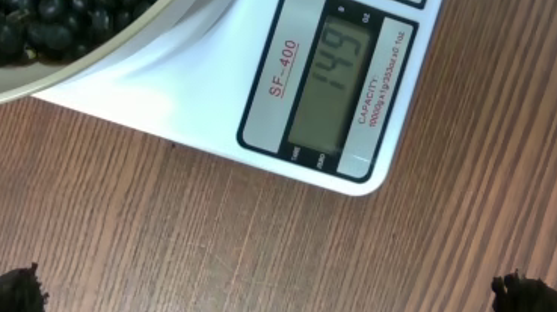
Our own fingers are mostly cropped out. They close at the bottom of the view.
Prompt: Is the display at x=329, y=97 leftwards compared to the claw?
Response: no

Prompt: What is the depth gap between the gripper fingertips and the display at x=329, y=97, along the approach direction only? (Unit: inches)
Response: The display at x=329, y=97: 4.2in.

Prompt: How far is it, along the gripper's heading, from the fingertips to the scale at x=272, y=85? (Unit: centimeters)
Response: Approximately 10.5cm.

